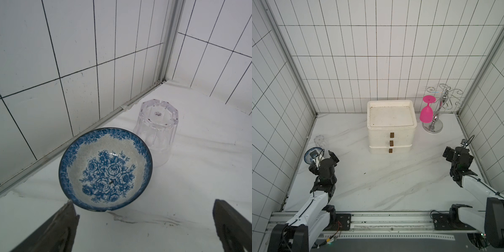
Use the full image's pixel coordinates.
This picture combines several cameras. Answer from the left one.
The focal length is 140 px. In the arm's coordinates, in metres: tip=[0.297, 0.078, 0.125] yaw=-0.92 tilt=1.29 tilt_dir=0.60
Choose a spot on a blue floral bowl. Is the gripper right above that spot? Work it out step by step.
Blue floral bowl: at (105, 170)
Where the gripper would land: (123, 242)
Error right in the image ≈ -0.037 m
Error up in the image ≈ 0.087 m
Image right, in the arm's axes = (cos(yaw), sin(yaw)) = (cos(-0.92), sin(-0.92)) = (0.606, -0.796)
Image up, in the arm's axes = (-sin(yaw), cos(yaw)) = (0.796, 0.606)
Move = error right × image right + error up × image up = -0.037 × (0.606, -0.796) + 0.087 × (0.796, 0.606) = (0.047, 0.082) m
New position = tip + move = (0.297, 0.078) + (0.047, 0.082) = (0.344, 0.160) m
Length of the move = √(0.047² + 0.082²) = 0.095 m
Lined up (within 0.02 m)? 0.095 ≥ 0.02, so no
